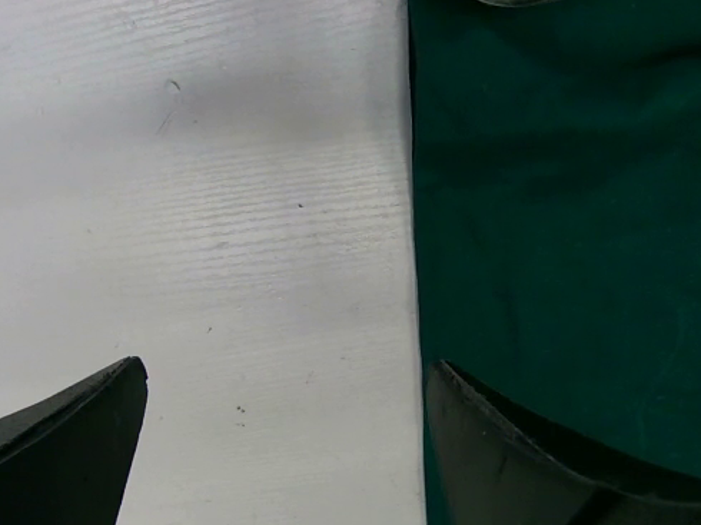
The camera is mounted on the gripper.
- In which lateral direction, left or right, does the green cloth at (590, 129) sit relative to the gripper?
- Right
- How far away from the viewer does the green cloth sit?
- 219 millimetres
